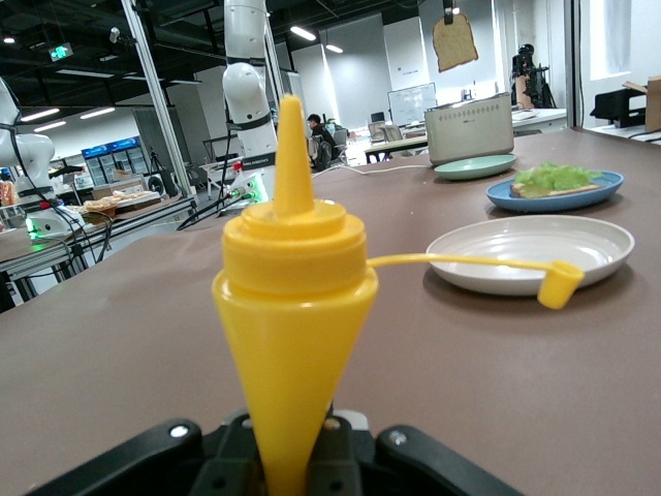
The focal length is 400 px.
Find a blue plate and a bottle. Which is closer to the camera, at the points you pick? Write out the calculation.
Blue plate: at (501, 198), depth ≈ 61.6 cm
Bottle: at (296, 276), depth ≈ 9.1 cm
Depths: 9.1 < 61.6
Answer: bottle
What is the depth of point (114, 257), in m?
0.894
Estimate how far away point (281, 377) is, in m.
0.097
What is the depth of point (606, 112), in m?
1.316
